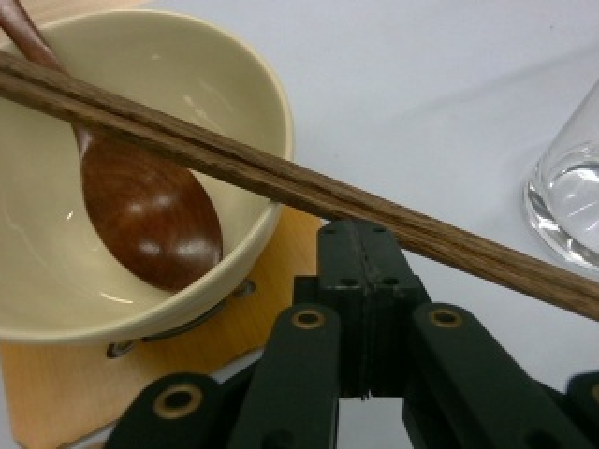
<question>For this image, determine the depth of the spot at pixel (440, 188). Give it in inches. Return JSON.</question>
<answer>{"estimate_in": 7.7}</answer>
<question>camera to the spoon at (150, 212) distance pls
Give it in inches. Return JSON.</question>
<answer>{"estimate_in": 6.0}</answer>
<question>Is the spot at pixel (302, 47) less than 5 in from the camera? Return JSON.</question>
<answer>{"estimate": false}</answer>
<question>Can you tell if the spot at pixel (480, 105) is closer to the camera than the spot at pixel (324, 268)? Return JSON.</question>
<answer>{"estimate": false}</answer>
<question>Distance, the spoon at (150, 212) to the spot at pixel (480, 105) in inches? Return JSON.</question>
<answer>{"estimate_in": 6.9}</answer>
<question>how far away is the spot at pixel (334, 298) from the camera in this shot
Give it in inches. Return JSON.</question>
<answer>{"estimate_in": 3.1}</answer>
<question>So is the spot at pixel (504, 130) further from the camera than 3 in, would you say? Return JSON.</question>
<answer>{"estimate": true}</answer>
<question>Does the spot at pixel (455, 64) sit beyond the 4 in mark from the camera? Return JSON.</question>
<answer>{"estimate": true}</answer>
